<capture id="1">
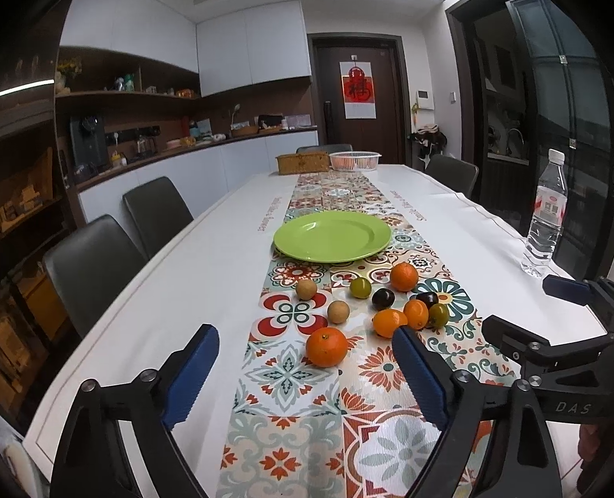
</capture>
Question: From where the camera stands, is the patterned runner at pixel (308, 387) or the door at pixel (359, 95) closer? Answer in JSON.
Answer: {"estimate": "patterned runner"}

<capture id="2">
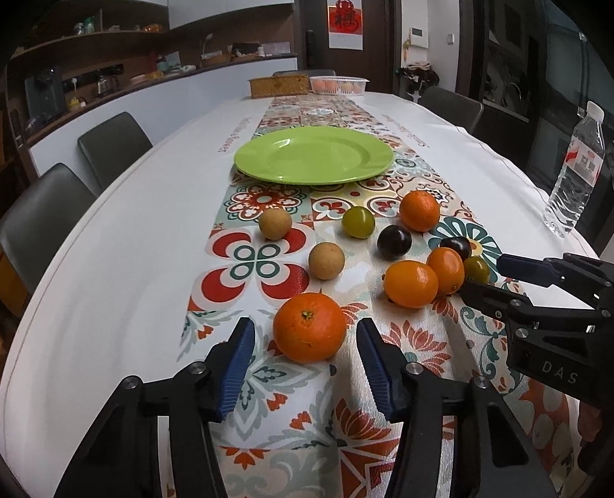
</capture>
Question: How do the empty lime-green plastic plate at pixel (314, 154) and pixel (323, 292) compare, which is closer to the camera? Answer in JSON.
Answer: {"estimate": "pixel (323, 292)"}

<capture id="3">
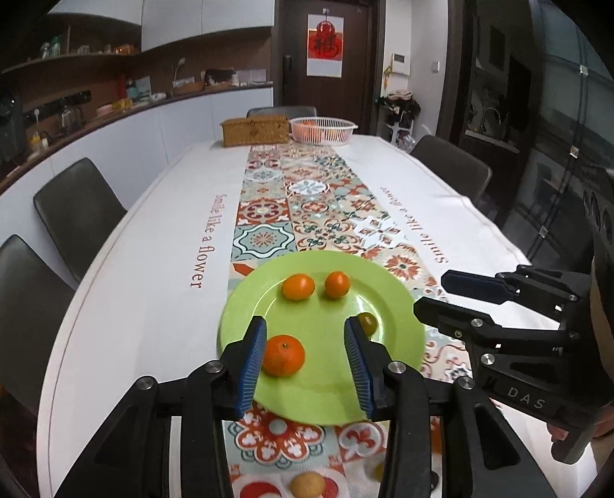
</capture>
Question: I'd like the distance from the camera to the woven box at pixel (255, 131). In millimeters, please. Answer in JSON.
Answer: {"estimate_mm": 808}

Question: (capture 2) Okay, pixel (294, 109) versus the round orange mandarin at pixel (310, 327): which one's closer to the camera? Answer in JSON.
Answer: {"estimate": "round orange mandarin at pixel (310, 327)"}

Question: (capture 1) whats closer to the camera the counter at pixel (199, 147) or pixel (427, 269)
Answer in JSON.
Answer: {"estimate": "pixel (427, 269)"}

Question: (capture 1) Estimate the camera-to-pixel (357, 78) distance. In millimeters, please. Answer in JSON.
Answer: {"estimate_mm": 2022}

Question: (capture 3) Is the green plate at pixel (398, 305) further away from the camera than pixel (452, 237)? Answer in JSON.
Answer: {"estimate": false}

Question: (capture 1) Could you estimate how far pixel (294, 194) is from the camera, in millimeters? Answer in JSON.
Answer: {"estimate_mm": 807}

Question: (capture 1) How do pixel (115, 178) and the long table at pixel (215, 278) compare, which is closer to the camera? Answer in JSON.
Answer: {"estimate": "long table at pixel (215, 278)"}

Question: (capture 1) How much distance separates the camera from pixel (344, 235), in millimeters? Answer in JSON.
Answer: {"estimate_mm": 463}

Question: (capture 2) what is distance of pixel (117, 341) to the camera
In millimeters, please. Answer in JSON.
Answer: {"estimate_mm": 134}

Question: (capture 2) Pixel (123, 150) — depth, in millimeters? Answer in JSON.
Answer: {"estimate_mm": 747}

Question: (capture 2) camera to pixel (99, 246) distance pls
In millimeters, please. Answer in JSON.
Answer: {"estimate_mm": 221}

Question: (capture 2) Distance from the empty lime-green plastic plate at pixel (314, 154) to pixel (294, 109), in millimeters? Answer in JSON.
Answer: {"estimate_mm": 405}

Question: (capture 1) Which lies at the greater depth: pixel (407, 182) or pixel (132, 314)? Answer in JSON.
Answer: {"estimate": "pixel (407, 182)"}

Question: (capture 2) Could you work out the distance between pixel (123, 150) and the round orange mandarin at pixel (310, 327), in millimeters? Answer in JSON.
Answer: {"estimate_mm": 1124}

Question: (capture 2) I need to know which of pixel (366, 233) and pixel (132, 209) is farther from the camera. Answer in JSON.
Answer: {"estimate": "pixel (132, 209)"}

